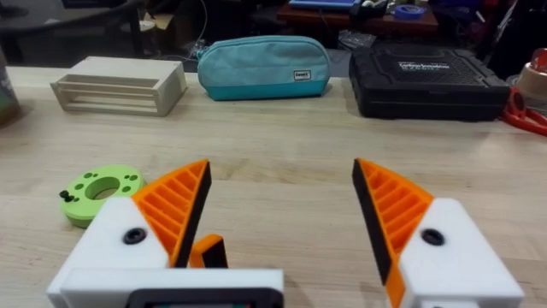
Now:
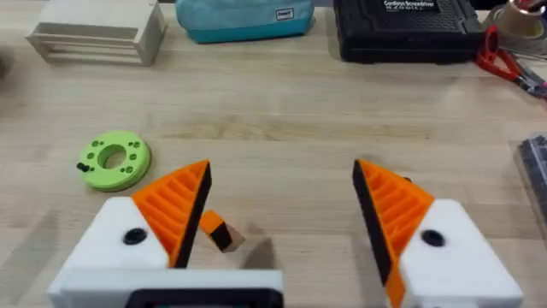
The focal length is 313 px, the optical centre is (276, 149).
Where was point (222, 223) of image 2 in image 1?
[219, 242]
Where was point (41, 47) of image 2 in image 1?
[62, 96]
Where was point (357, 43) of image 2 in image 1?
[376, 95]
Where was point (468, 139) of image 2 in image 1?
[519, 189]
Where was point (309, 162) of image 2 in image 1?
[331, 206]
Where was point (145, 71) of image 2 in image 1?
[159, 120]
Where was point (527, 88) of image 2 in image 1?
out of view
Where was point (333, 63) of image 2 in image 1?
[352, 118]
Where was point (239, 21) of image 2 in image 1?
[257, 80]
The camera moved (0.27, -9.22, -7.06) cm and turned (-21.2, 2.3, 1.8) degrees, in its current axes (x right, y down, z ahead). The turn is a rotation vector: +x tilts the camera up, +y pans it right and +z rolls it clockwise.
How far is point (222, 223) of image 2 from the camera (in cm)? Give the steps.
In image 1: (219, 242)
Lens distortion: small
Without the rotation = (219, 242) rotated by (21.2, -2.3, -1.8) degrees = (209, 126)
Parallax in y = 126 - 223 = -97 px
Pixels from centre = 126 - 149 = -23 px
Depth = (focal length × move down - pixels from centre × move ahead) / parallax = (313 × (-9.22) - (-23) × (-7.06)) / (-97) = (-2885.86 - 162.38) / (-97) = -3048.24 / (-97) = 31.4 cm
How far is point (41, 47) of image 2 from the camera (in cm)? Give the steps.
In image 1: (62, 96)
Lens distortion: small
Without the rotation = (62, 96) rotated by (21.2, -2.3, -1.8) degrees = (6, -33)
Parallax in y = -33 - 47 = -80 px
Pixels from centre = -33 - 149 = -182 px
Depth = (focal length × move down - pixels from centre × move ahead) / parallax = (313 × (-9.22) - (-182) × (-7.06)) / (-80) = (-2885.86 - 1284.92) / (-80) = -4170.78 / (-80) = 52.1 cm
